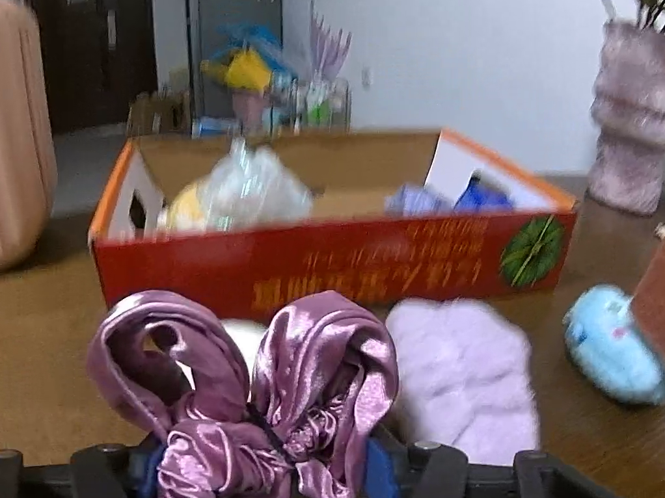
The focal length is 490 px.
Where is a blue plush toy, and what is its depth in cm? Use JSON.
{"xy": [612, 346], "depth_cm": 23.0}
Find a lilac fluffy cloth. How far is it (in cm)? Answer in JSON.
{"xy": [462, 378], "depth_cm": 18.8}
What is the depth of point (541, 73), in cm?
86.6
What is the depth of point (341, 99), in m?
1.90
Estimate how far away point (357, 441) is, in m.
0.12
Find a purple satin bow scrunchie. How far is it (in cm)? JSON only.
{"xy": [241, 378], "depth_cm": 12.9}
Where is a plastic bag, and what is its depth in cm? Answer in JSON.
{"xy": [254, 183], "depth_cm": 26.1}
